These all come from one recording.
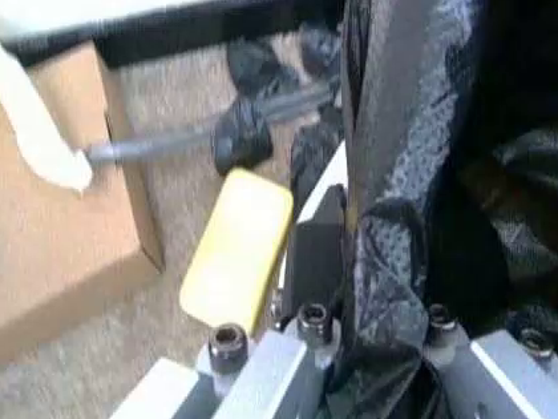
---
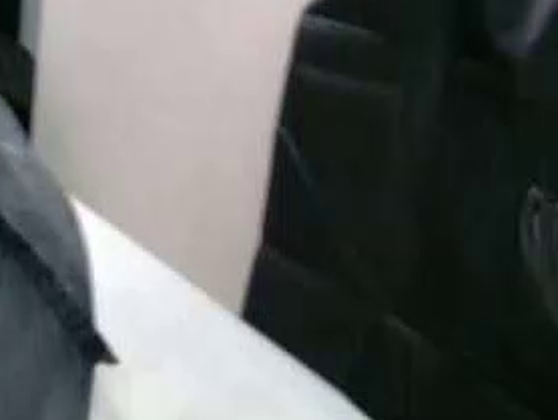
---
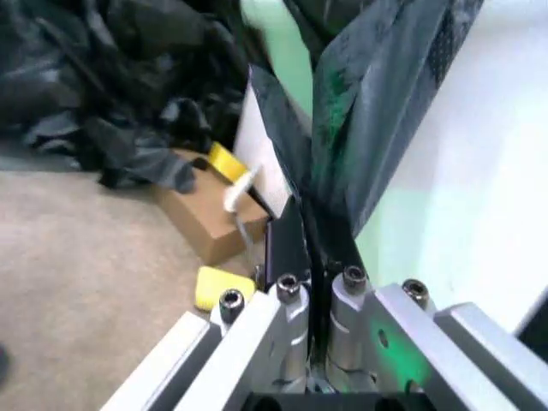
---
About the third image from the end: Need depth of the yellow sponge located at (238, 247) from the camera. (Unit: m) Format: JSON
{"answer_m": 0.394}
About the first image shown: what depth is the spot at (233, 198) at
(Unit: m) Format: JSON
{"answer_m": 0.406}
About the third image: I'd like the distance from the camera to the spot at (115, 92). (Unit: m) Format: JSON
{"answer_m": 0.607}
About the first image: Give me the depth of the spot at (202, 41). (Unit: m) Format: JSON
{"answer_m": 0.478}
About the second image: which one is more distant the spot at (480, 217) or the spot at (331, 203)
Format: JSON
{"answer": "spot at (331, 203)"}
